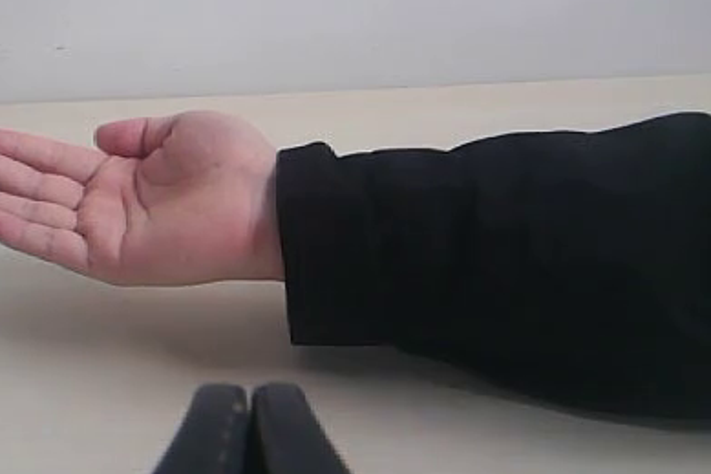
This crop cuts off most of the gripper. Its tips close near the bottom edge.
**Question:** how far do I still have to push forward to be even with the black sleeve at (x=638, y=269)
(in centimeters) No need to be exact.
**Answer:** 20

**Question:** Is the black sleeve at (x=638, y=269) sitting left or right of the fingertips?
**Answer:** right

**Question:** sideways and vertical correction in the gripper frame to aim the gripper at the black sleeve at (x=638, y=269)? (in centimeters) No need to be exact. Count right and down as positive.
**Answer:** 14, 7

